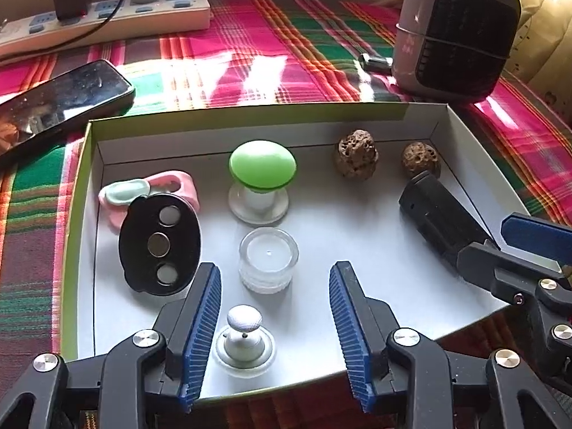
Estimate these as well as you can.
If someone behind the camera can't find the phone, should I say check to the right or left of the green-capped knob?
Left.
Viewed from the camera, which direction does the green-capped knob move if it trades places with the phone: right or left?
Left.
